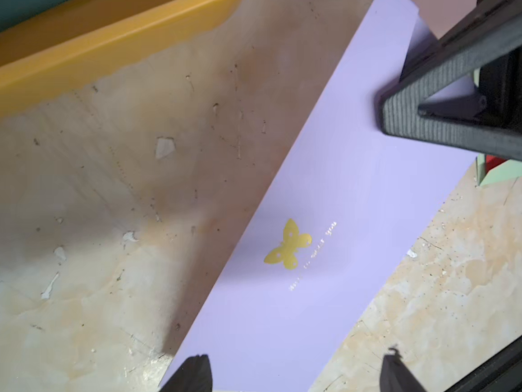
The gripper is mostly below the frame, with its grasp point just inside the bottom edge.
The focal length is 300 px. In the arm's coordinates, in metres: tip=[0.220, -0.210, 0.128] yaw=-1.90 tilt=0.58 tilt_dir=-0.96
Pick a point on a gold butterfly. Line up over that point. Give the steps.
Gold butterfly: at (295, 240)
Where the gripper would land: (241, 305)
Offset right in the picture ≈ 0.024 m
Offset up in the picture ≈ 0.034 m
Picture right, in the arm's axes = (cos(yaw), sin(yaw)) = (cos(-1.90), sin(-1.90)) = (-0.323, -0.946)
Picture up, in the arm's axes = (-sin(yaw), cos(yaw)) = (0.946, -0.323)
Move = offset right × picture right + offset up × picture up = 0.024 × (-0.323, -0.946) + 0.034 × (0.946, -0.323) = (0.024, -0.034) m
Target = tip + move = (0.220, -0.210) + (0.024, -0.034) = (0.244, -0.244) m
Length of the move = √(0.024² + (-0.034)²) = 0.042 m
Lined up before the move (within 0.02 m)? 0.042 ≥ 0.02, so no
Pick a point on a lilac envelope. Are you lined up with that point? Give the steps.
Lilac envelope: at (358, 191)
Where the gripper would land: (241, 305)
Offset right in the picture ≈ 0.053 m
Offset up in the picture ≈ 0.056 m
Picture right, in the arm's axes = (cos(yaw), sin(yaw)) = (cos(-1.90), sin(-1.90)) = (-0.323, -0.946)
Picture up, in the arm's axes = (-sin(yaw), cos(yaw)) = (0.946, -0.323)
Move = offset right × picture right + offset up × picture up = 0.053 × (-0.323, -0.946) + 0.056 × (0.946, -0.323) = (0.036, -0.068) m
Target = tip + move = (0.220, -0.210) + (0.036, -0.068) = (0.256, -0.278) m
Length of the move = √(0.036² + (-0.068)²) = 0.077 m
Lined up (within 0.02 m)? 0.077 ≥ 0.02, so no
